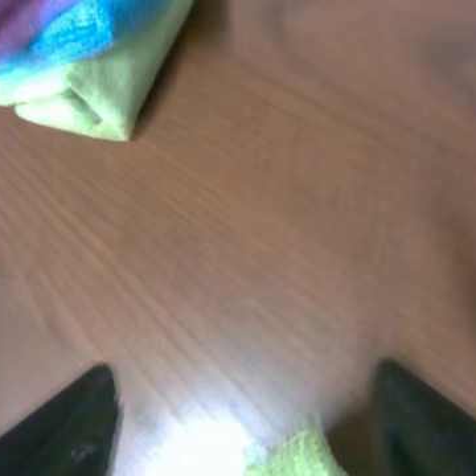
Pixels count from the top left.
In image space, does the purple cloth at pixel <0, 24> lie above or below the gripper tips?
above
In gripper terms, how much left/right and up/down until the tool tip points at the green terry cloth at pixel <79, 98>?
left 10.6 centimeters, up 3.6 centimeters
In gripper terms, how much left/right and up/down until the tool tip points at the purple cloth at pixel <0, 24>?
left 13.8 centimeters, up 8.1 centimeters
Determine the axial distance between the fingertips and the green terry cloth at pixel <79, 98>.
approx. 22.6 centimeters
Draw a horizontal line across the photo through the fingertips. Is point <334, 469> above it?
no
